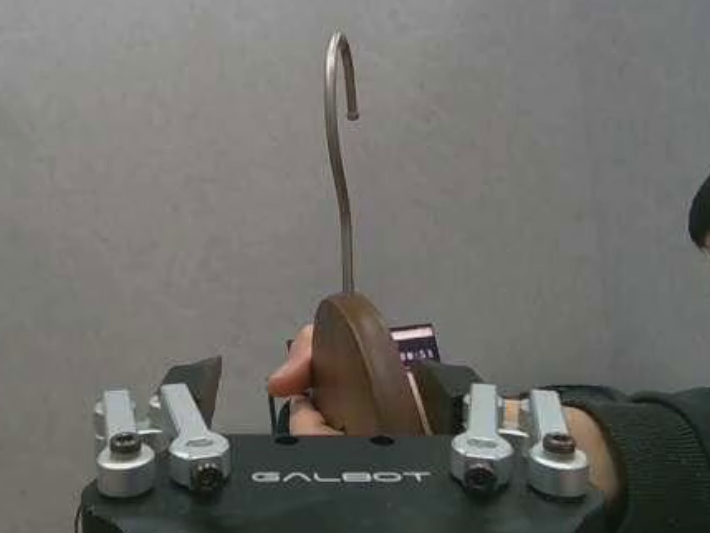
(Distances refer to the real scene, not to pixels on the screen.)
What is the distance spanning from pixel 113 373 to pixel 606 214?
134.8cm

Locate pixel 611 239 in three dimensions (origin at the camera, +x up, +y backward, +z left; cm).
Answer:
(7.7, -181.6, -68.4)

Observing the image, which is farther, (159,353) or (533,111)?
(533,111)

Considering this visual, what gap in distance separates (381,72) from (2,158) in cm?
97.3

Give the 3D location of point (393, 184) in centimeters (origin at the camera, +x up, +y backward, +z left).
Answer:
(21.6, -170.2, -9.6)

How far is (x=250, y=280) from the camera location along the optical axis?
160.2cm

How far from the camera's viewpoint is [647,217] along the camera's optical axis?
1675 mm

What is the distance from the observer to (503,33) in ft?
5.86

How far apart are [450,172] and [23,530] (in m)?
1.36

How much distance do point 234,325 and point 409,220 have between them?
527 mm

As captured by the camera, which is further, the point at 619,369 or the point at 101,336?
the point at 619,369

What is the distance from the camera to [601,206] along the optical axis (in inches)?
72.22

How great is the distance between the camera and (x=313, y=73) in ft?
5.13

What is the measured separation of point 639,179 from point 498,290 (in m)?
0.44

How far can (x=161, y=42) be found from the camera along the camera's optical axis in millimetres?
1546

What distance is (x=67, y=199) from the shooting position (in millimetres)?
1486

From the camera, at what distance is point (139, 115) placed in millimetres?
1532

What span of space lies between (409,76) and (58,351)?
44.29 inches

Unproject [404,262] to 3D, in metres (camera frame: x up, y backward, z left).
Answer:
(0.013, -1.708, -0.125)

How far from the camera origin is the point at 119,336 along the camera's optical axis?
1.52 metres

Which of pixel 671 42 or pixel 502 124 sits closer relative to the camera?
pixel 671 42
